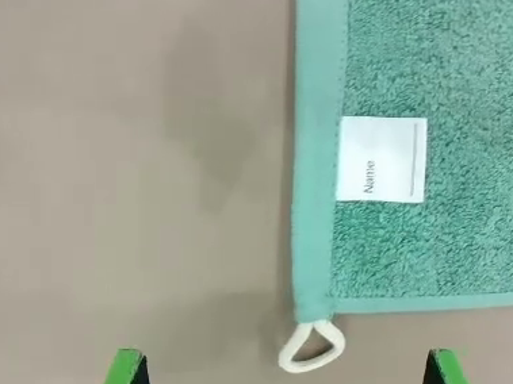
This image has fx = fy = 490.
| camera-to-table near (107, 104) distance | 16.7 cm. |
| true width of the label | 3.3 cm. |
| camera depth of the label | 17.7 cm. |
